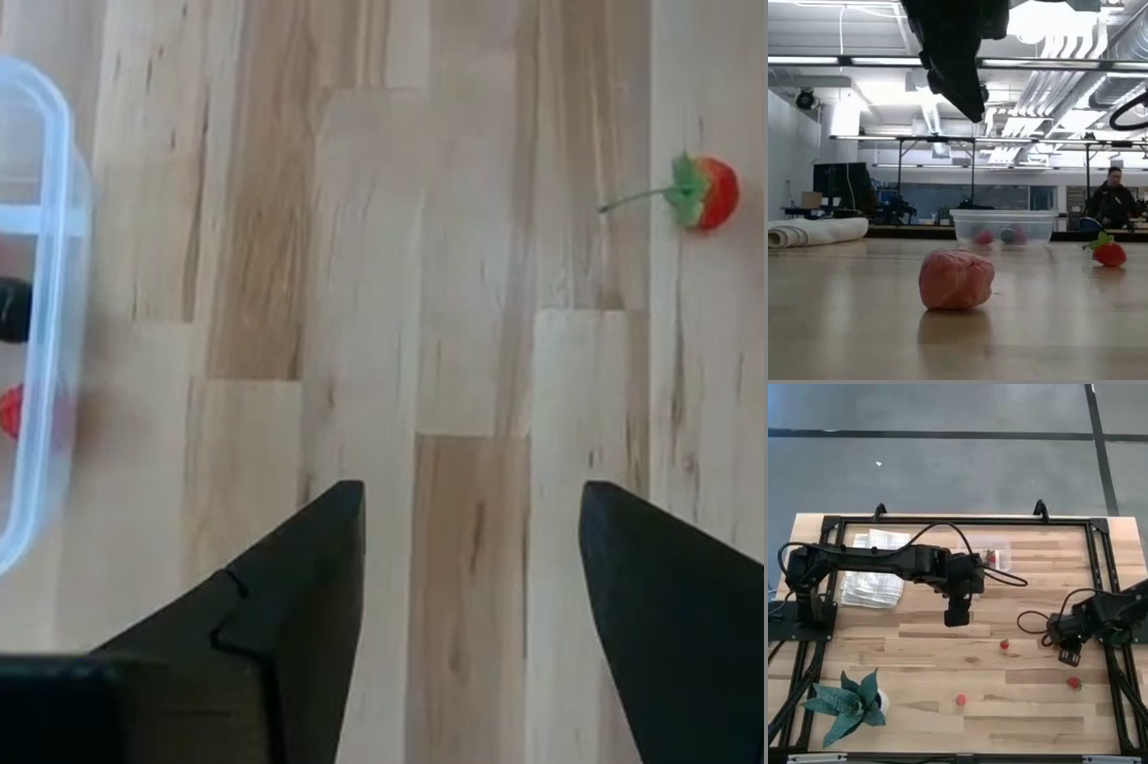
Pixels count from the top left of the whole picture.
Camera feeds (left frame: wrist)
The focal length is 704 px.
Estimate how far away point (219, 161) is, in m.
0.283
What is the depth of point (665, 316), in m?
0.269
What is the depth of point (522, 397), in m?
0.267
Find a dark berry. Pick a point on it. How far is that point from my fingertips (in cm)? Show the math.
Where the fingertips would meet: at (488, 518), depth ≈ 11.0 cm
Dark berry: at (1, 308), depth ≈ 26.3 cm
Forward = object depth - fingertip depth = 26.3 - 11.0 = 15.3 cm
Right of the fingertips ≈ -17.0 cm
Down from the fingertips ≈ -5.2 cm
Distance = √(forward² + right² + down²) = √(15.3² + (-17.0)² + (-5.2)²) = 23.5 cm
